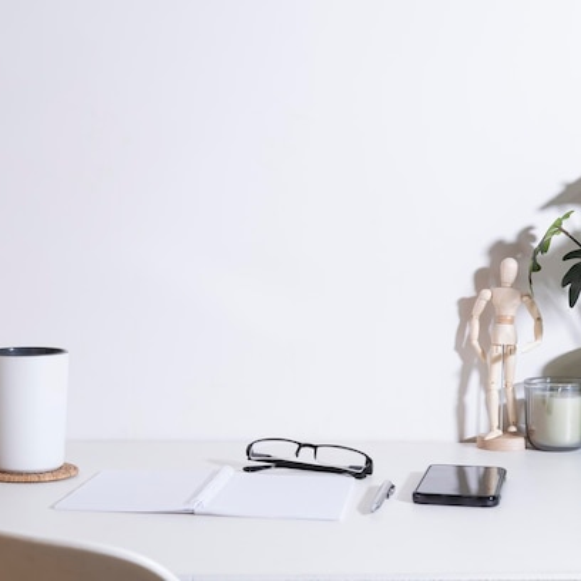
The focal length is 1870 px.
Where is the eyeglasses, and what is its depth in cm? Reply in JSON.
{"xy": [308, 457], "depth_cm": 197.7}
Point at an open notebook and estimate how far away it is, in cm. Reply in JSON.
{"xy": [214, 494], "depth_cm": 177.5}
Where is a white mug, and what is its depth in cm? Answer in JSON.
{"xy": [17, 407], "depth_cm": 186.2}
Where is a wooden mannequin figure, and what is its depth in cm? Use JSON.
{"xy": [503, 353], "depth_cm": 202.0}
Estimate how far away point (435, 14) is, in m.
2.045
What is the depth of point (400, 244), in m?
2.059
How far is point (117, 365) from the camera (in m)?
2.079
